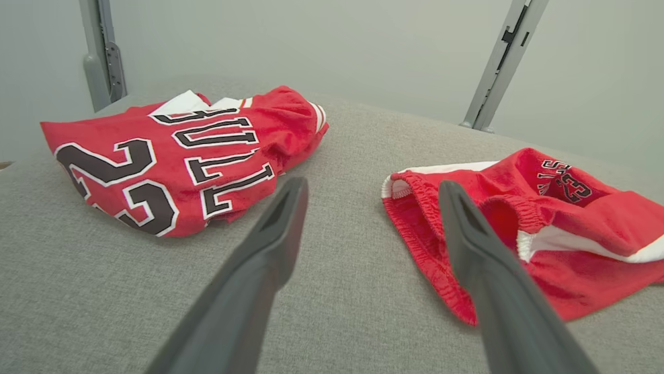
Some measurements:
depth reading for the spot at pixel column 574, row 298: 24.1 centimetres
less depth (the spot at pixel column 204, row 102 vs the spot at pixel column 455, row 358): The spot at pixel column 455, row 358
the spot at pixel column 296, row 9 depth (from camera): 78.8 centimetres
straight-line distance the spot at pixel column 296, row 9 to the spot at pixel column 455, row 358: 81.0 centimetres
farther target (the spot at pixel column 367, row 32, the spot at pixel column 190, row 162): The spot at pixel column 367, row 32
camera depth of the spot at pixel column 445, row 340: 22.6 centimetres
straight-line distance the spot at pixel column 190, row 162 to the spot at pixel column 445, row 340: 22.7 centimetres
